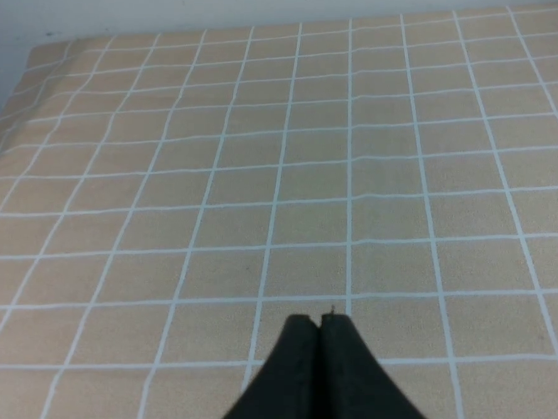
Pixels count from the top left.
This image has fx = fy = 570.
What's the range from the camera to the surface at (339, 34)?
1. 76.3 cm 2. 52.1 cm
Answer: 2
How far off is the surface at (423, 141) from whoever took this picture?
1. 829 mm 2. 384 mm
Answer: 2
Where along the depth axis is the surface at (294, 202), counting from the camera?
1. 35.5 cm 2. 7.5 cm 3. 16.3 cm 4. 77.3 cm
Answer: 1
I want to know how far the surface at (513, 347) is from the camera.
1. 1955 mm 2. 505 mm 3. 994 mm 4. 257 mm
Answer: 4
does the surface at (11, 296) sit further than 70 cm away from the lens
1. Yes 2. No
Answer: 2
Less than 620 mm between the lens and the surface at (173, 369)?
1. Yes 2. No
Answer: 1
